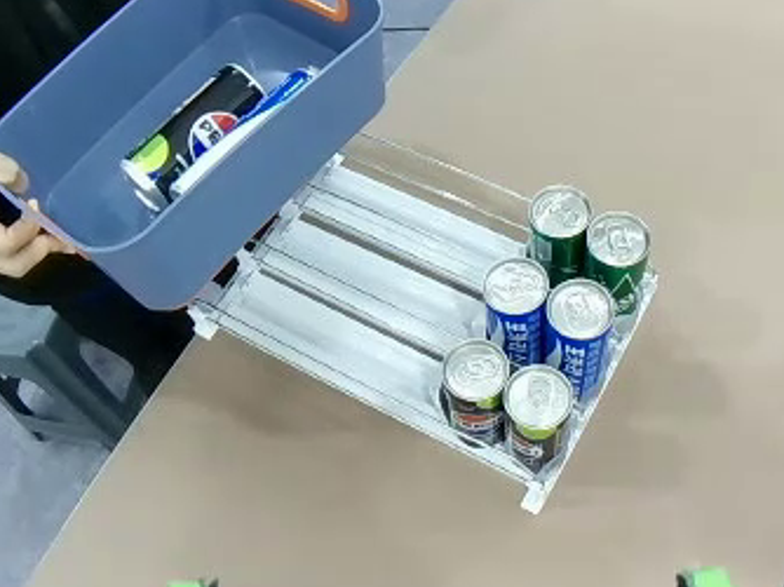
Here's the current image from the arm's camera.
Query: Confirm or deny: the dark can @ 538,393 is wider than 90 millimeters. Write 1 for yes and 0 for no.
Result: 0
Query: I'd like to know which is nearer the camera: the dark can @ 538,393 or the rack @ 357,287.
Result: the dark can
